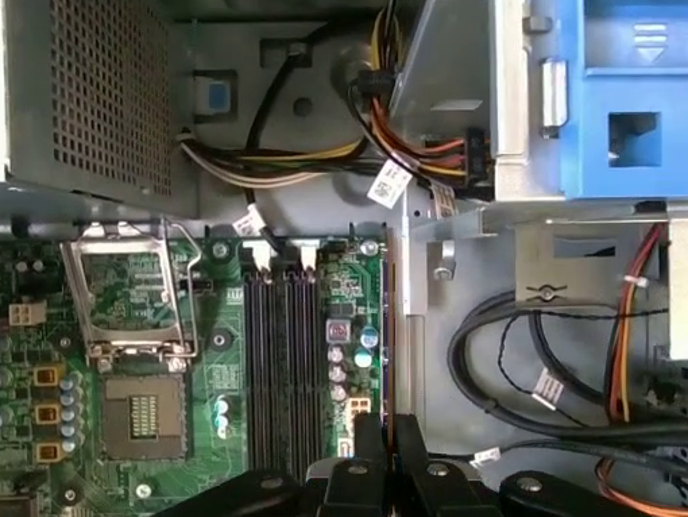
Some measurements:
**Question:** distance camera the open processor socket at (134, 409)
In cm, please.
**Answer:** Around 25.7 cm

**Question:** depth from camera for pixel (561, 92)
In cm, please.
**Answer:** Around 10.9 cm

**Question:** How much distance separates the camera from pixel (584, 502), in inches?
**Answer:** Around 3.8 in

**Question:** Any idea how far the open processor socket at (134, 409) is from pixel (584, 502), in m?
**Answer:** Around 0.220 m

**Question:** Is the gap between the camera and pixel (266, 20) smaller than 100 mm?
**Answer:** No

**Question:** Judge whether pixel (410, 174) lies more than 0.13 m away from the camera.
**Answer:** Yes

